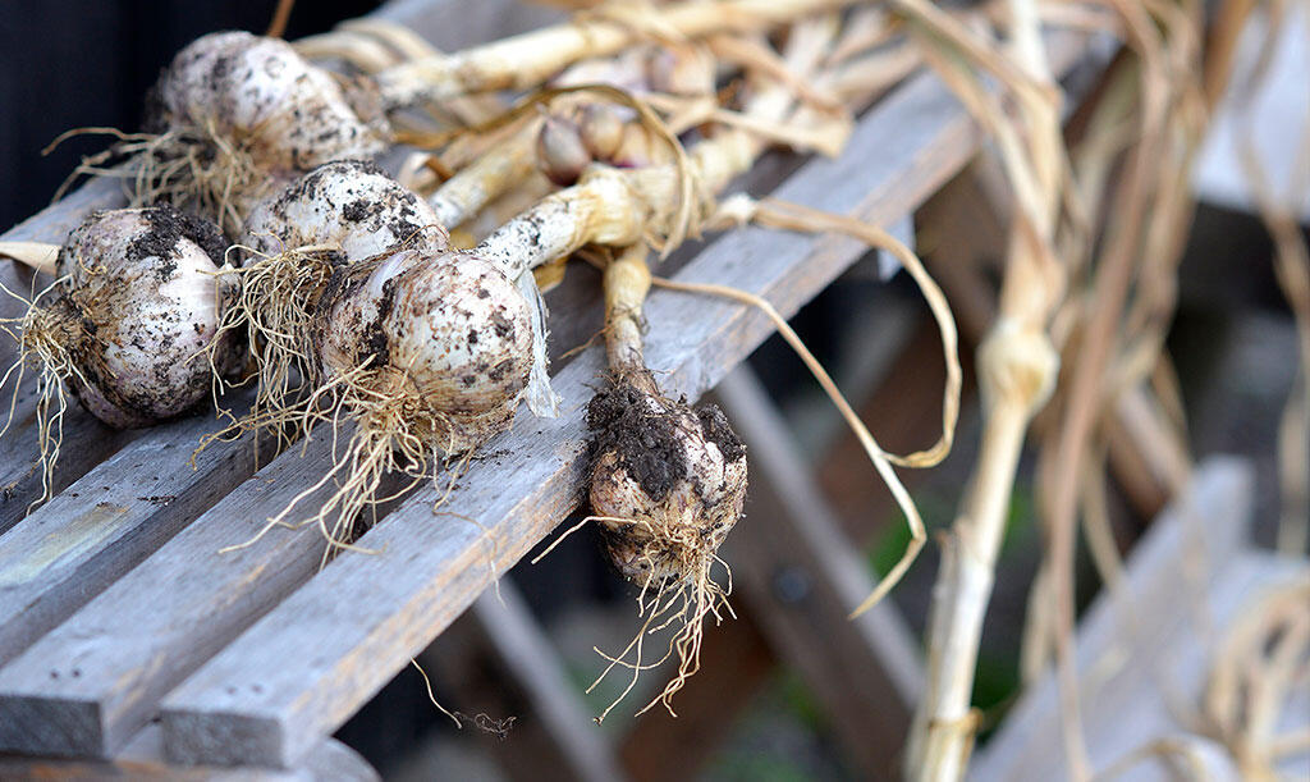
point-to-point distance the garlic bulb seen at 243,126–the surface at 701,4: 25 cm
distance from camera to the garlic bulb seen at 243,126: 59 cm
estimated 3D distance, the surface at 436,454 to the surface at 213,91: 17 cm
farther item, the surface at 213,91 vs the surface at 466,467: the surface at 213,91
